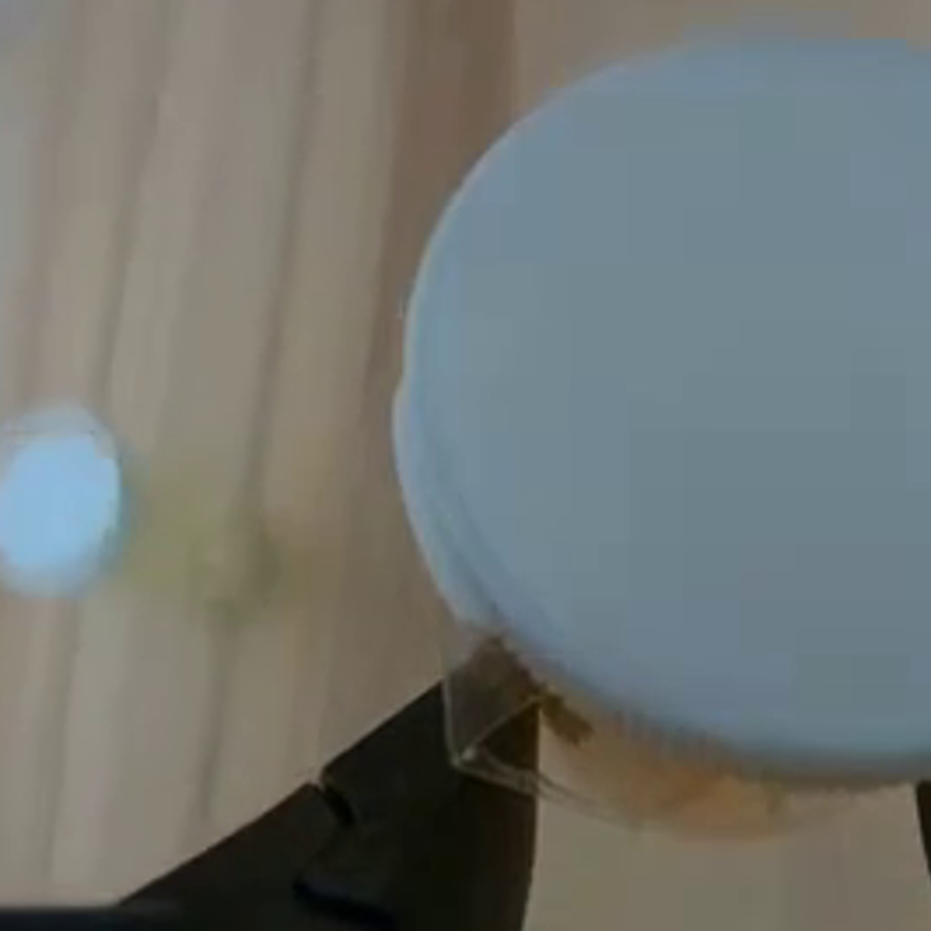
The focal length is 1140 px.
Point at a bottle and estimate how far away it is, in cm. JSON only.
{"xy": [810, 407], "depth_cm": 6.3}
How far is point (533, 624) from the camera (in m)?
0.06
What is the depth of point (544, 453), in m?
0.06
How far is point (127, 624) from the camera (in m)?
0.24
